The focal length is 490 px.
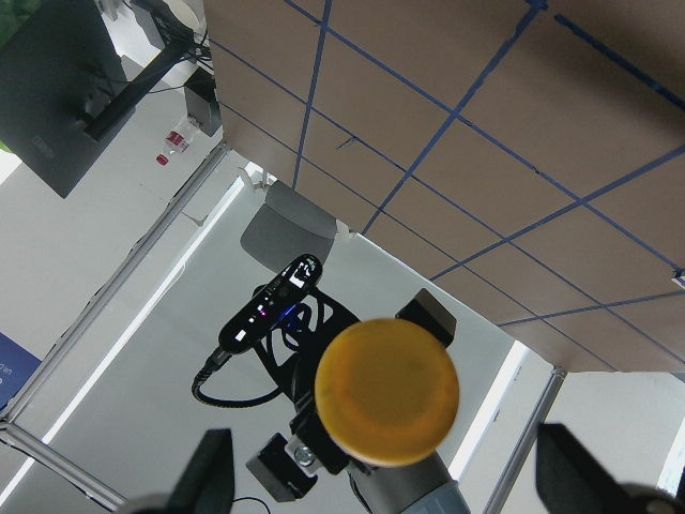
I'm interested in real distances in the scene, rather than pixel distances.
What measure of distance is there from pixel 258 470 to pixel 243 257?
2.05 meters

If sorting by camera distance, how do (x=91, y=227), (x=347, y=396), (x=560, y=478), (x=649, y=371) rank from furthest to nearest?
(x=91, y=227), (x=649, y=371), (x=347, y=396), (x=560, y=478)

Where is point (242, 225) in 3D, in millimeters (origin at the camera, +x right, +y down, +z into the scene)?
(-499, -133, 2323)

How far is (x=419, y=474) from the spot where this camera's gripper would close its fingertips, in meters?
0.28

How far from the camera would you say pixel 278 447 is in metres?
0.30

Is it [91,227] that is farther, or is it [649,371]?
[91,227]

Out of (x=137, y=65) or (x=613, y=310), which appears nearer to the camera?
(x=613, y=310)

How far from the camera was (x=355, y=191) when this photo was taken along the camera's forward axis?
120.7 centimetres

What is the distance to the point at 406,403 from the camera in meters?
0.16

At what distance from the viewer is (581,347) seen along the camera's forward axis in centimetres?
124.6

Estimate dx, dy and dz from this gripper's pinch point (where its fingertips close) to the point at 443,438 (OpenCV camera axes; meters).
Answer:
(0.020, 0.000, 0.002)

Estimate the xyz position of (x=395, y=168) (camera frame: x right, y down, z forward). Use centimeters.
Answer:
(9.5, -17.4, 100.9)

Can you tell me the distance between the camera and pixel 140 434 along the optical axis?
84.68 inches

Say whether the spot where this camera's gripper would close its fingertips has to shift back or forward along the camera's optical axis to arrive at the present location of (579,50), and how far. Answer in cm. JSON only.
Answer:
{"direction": "forward", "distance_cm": 39.0}

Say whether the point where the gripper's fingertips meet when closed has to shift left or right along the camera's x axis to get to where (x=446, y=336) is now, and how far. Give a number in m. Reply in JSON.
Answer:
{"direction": "right", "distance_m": 0.038}

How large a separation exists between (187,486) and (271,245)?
2.17m

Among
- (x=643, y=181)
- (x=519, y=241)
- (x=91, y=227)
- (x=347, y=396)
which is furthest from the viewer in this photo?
(x=91, y=227)

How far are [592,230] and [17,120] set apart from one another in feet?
3.52

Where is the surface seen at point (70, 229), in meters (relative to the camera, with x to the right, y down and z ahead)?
(-1.334, -0.115, 2.366)

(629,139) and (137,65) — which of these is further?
(137,65)

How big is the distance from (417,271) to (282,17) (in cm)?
83.7

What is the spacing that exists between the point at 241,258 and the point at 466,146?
5.420ft

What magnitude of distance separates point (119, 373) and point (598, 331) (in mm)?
1928

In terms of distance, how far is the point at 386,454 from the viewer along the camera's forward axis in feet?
0.52

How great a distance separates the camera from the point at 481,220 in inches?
39.05

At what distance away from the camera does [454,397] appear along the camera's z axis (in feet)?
0.54

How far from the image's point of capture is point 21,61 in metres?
0.88
